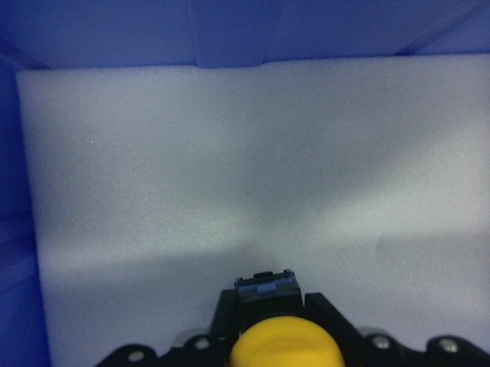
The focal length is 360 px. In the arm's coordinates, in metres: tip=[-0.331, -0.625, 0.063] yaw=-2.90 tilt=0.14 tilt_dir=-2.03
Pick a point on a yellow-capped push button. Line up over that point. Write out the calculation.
Yellow-capped push button: pixel (285, 348)
Where the gripper would land: (262, 288)
Error right in the picture ≈ -0.005 m, ignoring height (the point only appears right of the landing spot because of the viewpoint)
Error up in the picture ≈ 0.006 m, ignoring height (the point only appears below the landing spot because of the viewpoint)
Picture right, in the arm's axes = (cos(yaw), sin(yaw)) = (cos(-2.90), sin(-2.90)) = (-0.971, -0.239)
Picture up, in the arm's axes = (-sin(yaw), cos(yaw)) = (0.239, -0.971)
Move = error right × picture right + error up × picture up = -0.005 × (-0.971, -0.239) + 0.006 × (0.239, -0.971) = (0.006, -0.005) m
Goal = tip + move = (-0.331, -0.625) + (0.006, -0.005) = (-0.325, -0.630) m
Length of the move = √(0.006² + (-0.005)²) = 0.008 m
Lined up before moving (within 0.02 m)? 0.008 < 0.02, so yes
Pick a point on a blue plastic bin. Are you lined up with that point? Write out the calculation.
Blue plastic bin: pixel (229, 30)
Where the gripper would land: (262, 288)
Error right in the picture ≈ -0.018 m
Error up in the picture ≈ 0.120 m
Picture right, in the arm's axes = (cos(yaw), sin(yaw)) = (cos(-2.90), sin(-2.90)) = (-0.971, -0.239)
Picture up, in the arm's axes = (-sin(yaw), cos(yaw)) = (0.239, -0.971)
Move = error right × picture right + error up × picture up = -0.018 × (-0.971, -0.239) + 0.120 × (0.239, -0.971) = (0.046, -0.112) m
Goal = tip + move = (-0.331, -0.625) + (0.046, -0.112) = (-0.285, -0.737) m
Length of the move = √(0.046² + (-0.112)²) = 0.121 m
Lined up (within 0.02 m)? 0.121 ≥ 0.02, so no
